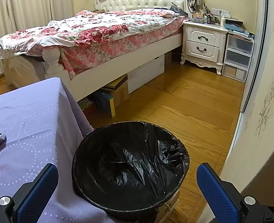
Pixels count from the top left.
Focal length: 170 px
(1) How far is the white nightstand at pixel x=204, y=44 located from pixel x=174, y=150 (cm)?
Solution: approximately 173.0 centimeters
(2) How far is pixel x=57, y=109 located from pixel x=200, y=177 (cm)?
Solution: approximately 32.0 centimeters
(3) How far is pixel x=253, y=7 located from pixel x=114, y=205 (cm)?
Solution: approximately 238.8 centimeters
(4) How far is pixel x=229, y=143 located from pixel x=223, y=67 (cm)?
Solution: approximately 113.9 centimeters
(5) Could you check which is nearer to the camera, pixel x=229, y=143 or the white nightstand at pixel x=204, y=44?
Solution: pixel x=229, y=143
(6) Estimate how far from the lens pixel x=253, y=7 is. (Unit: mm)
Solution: approximately 1417 millimeters
